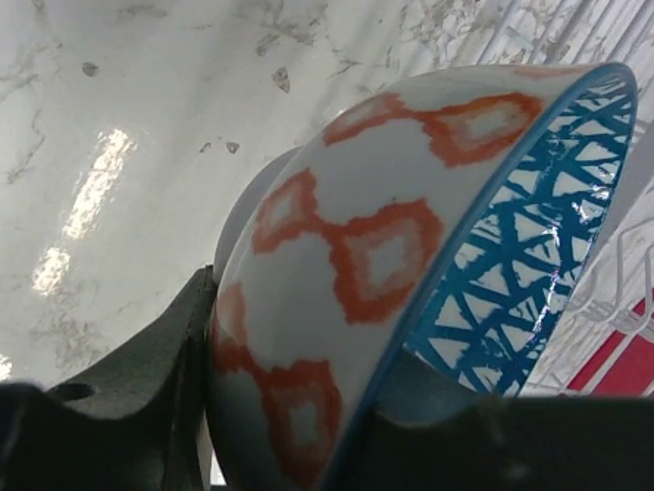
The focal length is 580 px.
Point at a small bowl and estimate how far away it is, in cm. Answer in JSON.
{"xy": [429, 228], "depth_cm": 6.7}
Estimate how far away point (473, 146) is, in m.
0.072
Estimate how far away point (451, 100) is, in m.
0.082
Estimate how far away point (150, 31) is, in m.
0.200
